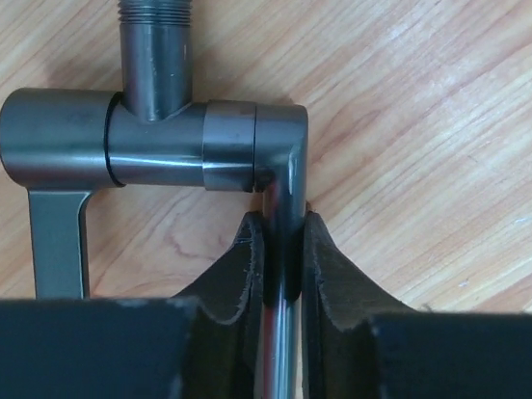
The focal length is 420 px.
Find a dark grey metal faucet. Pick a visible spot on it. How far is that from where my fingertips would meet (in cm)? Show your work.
Where the fingertips would meet: pixel (285, 220), depth ≈ 14.9 cm
Dark grey metal faucet: pixel (88, 141), depth ≈ 11.2 cm
Forward = object depth − fingertip depth = 11.2 − 14.9 = -3.7 cm
Right of the fingertips ≈ -5.3 cm
Down from the fingertips ≈ -2.6 cm
Straight-line distance = √(forward² + right² + down²) = √((-3.7)² + (-5.3)² + (-2.6)²) = 7.0 cm
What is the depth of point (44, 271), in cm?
12.6
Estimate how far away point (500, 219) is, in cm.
15.3
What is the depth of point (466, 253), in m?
0.159
